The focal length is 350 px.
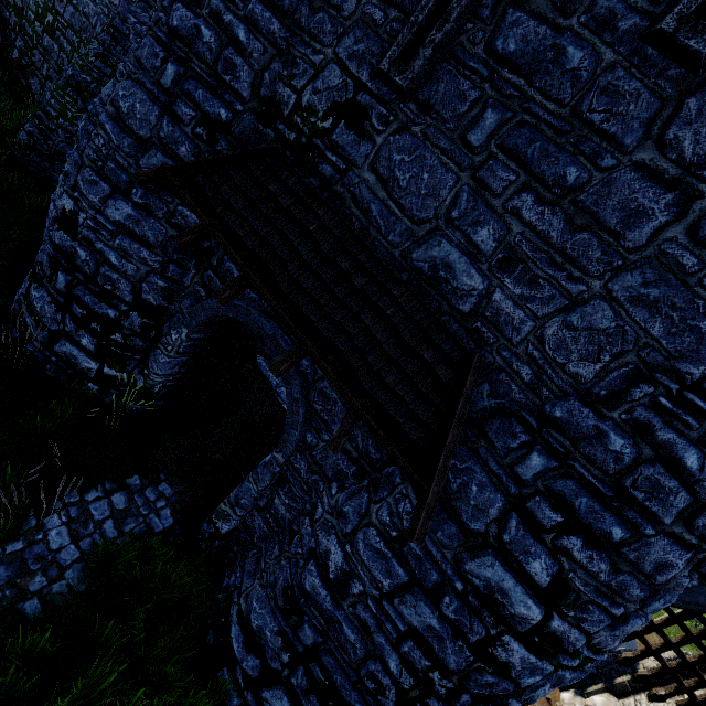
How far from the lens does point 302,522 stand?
5.87 m

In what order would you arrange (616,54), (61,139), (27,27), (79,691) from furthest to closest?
(27,27) > (61,139) > (79,691) > (616,54)

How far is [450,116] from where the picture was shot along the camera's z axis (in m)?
4.30

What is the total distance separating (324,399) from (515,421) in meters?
2.74

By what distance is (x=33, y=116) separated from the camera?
10.8 meters

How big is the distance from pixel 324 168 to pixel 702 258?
453cm

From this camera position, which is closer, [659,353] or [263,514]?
[659,353]

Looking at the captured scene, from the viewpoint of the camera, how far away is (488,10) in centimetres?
400

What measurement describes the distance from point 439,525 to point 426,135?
4.87m

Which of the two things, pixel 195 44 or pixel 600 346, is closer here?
pixel 600 346

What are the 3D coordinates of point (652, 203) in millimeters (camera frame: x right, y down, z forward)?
(2996, -1495, 3531)

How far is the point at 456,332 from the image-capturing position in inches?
179

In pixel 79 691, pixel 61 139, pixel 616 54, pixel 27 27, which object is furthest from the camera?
pixel 27 27

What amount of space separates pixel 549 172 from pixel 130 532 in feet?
27.8

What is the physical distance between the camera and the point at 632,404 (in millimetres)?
3691

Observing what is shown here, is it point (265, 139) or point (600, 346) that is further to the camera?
point (265, 139)

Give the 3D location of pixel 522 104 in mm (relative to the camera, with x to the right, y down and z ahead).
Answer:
(1894, -2783, 3949)

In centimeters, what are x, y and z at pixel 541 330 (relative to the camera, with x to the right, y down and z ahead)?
(218, -26, 410)

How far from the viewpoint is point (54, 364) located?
23.8 feet

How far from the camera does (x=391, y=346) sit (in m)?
4.36

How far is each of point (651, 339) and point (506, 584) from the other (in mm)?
3038

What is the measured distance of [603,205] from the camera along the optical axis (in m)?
3.71

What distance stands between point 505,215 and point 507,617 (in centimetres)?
456
